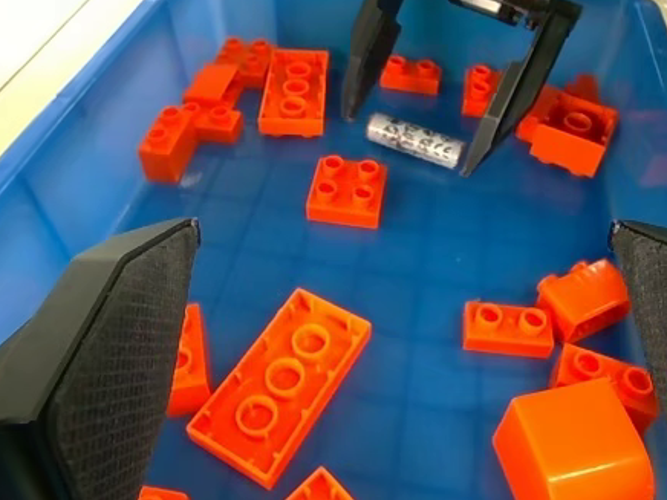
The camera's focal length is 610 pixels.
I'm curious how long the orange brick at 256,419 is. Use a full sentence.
Based on the photo, the length of the orange brick at 256,419 is estimated at 6.0 cm.

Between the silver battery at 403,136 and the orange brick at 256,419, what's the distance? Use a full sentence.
The distance of the silver battery at 403,136 from the orange brick at 256,419 is about 14.2 cm.

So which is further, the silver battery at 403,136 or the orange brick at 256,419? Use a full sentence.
In terms of distance to the camera, between the silver battery at 403,136 and the orange brick at 256,419 the larger belongs to the silver battery.

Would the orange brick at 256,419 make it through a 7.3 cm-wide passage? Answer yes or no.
Yes.

